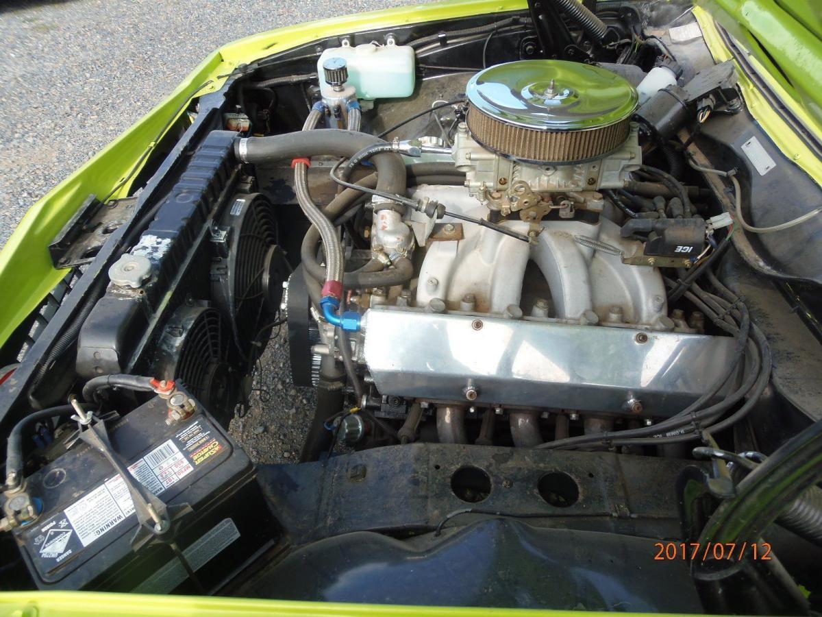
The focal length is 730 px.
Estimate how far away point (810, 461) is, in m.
0.60
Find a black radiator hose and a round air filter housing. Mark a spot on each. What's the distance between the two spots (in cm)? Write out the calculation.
Black radiator hose: pixel (326, 148), depth ≈ 117.9 cm
Round air filter housing: pixel (550, 111), depth ≈ 94.6 cm
Offset in the image plane ≈ 31.8 cm
Depth offset = 117.9 − 94.6 = 23.3 cm
Distance = √(offset in the image plane² + depth offset²) = √(31.8² + 23.3²) = 39.4 cm
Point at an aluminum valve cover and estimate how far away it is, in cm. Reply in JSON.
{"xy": [538, 360], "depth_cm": 95.2}
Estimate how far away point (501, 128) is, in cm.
94.9
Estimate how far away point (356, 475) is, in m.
0.94
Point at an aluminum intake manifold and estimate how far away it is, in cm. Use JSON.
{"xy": [552, 255], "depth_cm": 104.1}
